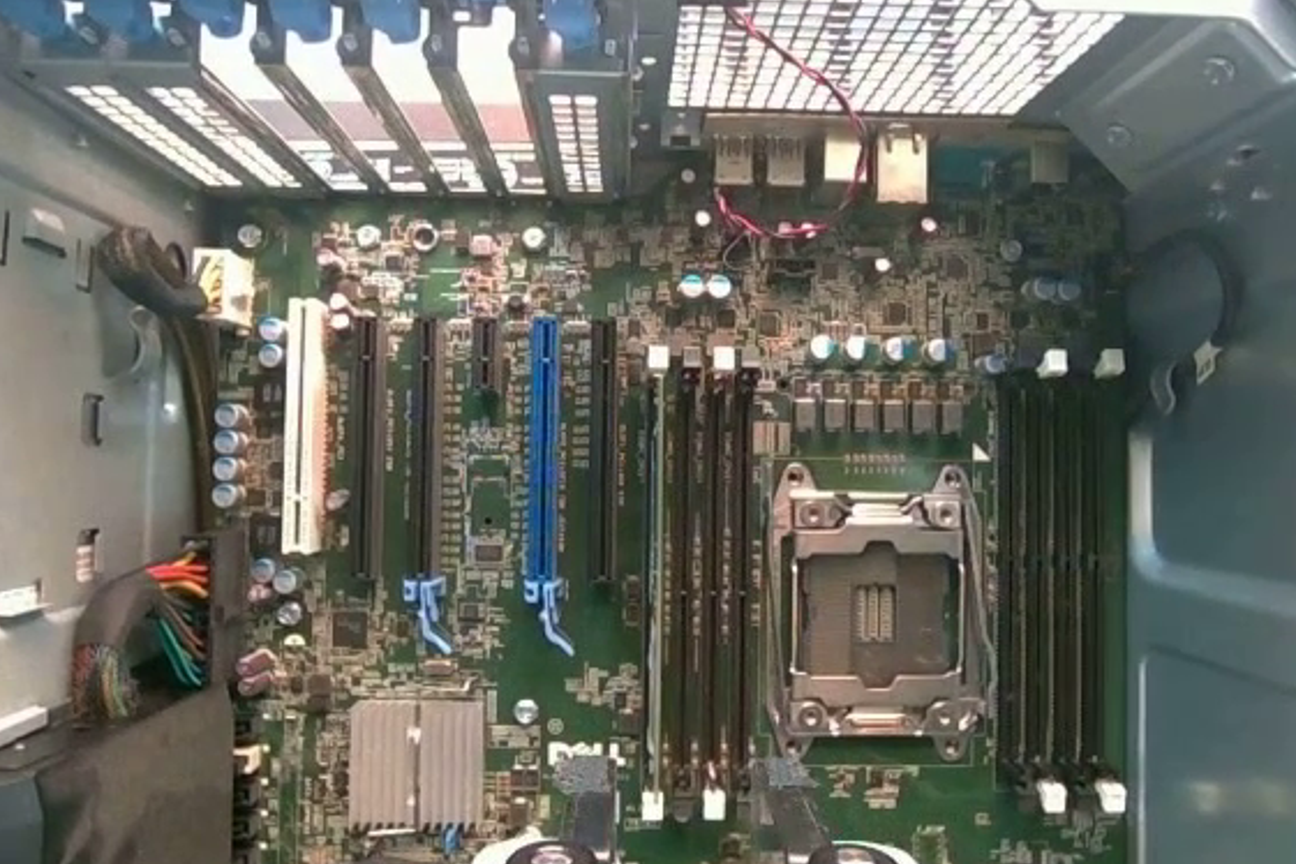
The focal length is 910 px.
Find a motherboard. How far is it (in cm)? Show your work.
Pixel: (641, 486)
Opposite edges: (254, 559), (1124, 517)
Apparent size = √((1124 − 254)² + (559 − 517)²) = 871 px
Actual size ≈ 30.5 cm
Distance = focal length × actual size / apparent size = 910 × 30.5 / 871 = 31.9 cm
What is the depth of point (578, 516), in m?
0.32
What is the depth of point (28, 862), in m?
0.19
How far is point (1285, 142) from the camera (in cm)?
23.1
